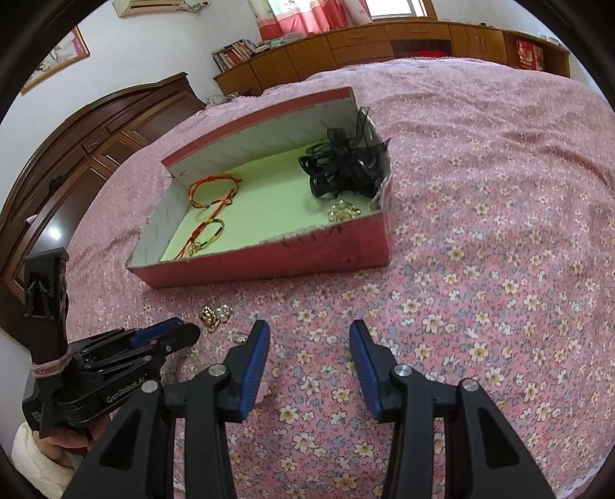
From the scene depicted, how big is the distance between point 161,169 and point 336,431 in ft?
2.379

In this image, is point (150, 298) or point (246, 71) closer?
point (150, 298)

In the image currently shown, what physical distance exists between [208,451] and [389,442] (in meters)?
0.090

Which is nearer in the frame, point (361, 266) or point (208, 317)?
point (361, 266)

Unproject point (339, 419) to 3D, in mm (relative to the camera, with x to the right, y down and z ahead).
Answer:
(16, 81, 105)

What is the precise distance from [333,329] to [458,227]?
0.115 m

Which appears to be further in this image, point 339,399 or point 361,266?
point 361,266

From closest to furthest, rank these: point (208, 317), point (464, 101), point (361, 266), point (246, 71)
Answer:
1. point (361, 266)
2. point (208, 317)
3. point (464, 101)
4. point (246, 71)

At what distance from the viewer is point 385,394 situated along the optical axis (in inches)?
2.71

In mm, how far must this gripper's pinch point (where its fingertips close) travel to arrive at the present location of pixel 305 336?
18

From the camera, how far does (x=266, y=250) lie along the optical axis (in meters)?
0.150

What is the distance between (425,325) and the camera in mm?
120

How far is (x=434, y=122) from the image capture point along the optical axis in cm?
23.4

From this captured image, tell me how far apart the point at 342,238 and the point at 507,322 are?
4.51 inches

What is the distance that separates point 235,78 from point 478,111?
91.49 inches

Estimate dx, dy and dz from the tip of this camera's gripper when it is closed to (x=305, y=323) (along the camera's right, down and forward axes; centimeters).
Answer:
(-0.3, 0.1, 2.2)

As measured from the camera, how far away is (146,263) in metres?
0.243

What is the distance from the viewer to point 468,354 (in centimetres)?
9.9

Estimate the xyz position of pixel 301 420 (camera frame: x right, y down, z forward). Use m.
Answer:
(-0.003, 0.085, 0.110)

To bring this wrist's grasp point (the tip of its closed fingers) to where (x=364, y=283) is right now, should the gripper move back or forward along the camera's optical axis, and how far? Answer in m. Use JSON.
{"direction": "forward", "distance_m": 0.026}

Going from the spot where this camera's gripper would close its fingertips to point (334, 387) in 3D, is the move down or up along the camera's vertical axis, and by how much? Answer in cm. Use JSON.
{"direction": "down", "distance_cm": 3.0}

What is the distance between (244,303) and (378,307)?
0.102 metres

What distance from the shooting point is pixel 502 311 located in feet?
0.335

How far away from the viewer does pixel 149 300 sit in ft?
0.775

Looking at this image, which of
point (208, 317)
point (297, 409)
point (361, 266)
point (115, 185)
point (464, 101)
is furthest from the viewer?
point (115, 185)

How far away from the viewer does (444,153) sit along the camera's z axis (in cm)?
19.0

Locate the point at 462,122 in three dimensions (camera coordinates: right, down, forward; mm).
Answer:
(205, -192, 221)
